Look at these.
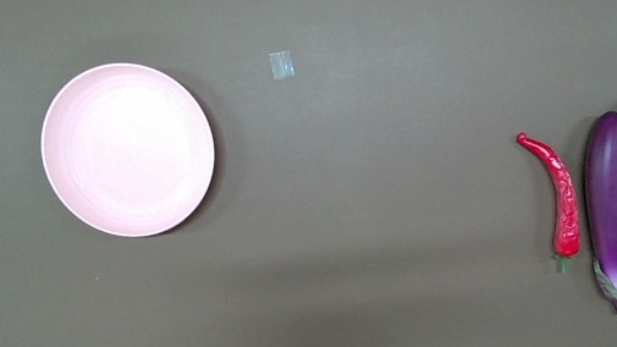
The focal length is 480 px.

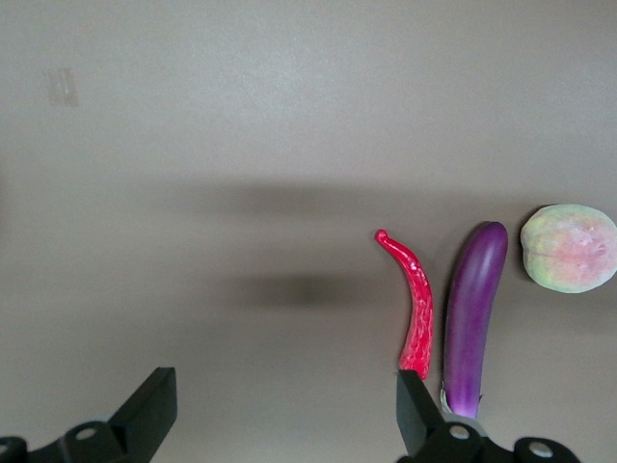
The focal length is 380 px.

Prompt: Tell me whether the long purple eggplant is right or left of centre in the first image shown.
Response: right

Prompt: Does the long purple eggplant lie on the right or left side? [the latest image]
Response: right

